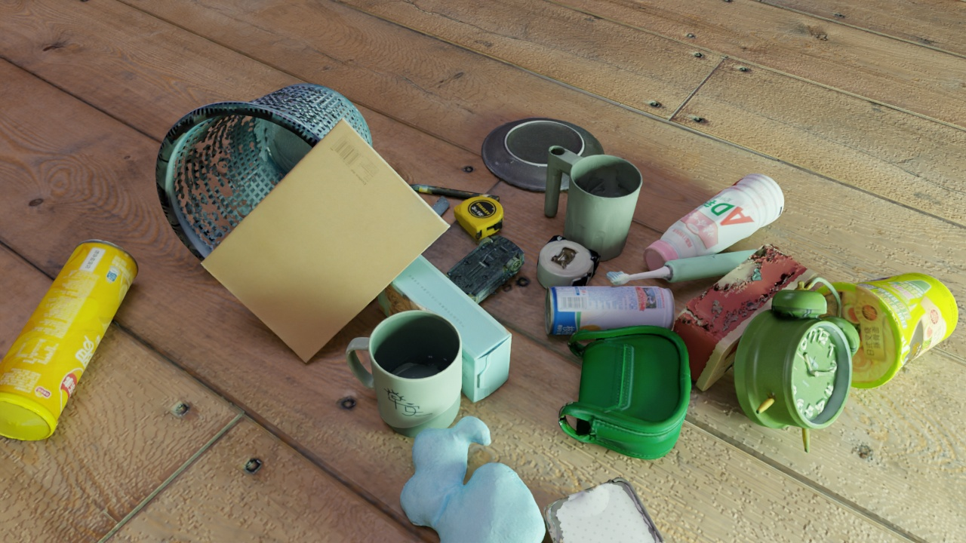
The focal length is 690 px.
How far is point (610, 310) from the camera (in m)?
0.731
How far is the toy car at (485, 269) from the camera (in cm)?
80.2
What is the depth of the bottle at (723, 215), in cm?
84.8
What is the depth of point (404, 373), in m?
0.618
